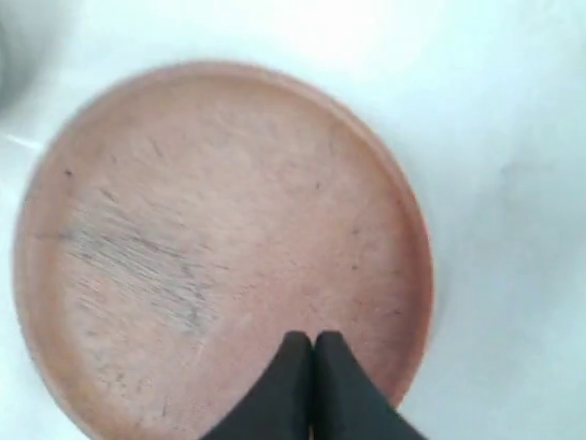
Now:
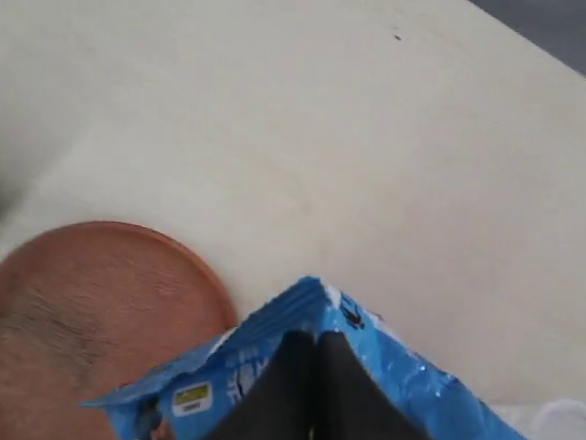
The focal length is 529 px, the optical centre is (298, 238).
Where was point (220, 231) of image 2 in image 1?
[382, 59]
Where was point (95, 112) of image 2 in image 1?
out of view
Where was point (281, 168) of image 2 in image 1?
out of view
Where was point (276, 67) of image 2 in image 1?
out of view
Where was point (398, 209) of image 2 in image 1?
out of view
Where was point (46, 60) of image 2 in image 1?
out of view
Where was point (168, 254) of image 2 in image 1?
[296, 112]
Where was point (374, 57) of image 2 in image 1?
out of view
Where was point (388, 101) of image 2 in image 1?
out of view
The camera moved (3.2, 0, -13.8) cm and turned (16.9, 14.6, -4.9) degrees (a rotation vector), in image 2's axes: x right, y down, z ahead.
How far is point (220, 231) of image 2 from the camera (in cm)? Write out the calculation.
Same point in image 1: (382, 59)
Lens distortion: small
Without the rotation = (382, 59) rotated by (-16.9, -14.6, 4.9) degrees = (252, 225)
Disparity in x = 252 − 220 = 32 px
Pixels from centre = 252 − 298 = -46 px
Depth = (focal length × move right − pixels from centre × move ahead) ÷ disparity = (529 × 3.2 − (-46) × (-13.8)) ÷ 32 = (1692.8 − 634.8) ÷ 32 = 1058 ÷ 32 = 33.1 cm
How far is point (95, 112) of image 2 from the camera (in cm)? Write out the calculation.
Same point in image 1: out of view, so can't triangulate
Depth by eye ≈ 34.1 cm
